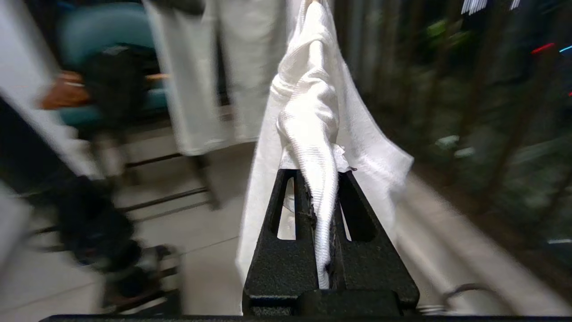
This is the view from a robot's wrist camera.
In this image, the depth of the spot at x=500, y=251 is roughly 66.8cm.
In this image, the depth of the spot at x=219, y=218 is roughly 126.7cm.
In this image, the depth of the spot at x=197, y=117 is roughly 95.6cm.
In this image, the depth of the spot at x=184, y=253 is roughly 113.5cm.
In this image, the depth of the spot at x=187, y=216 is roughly 129.5cm.
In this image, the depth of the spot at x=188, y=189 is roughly 147.9cm.
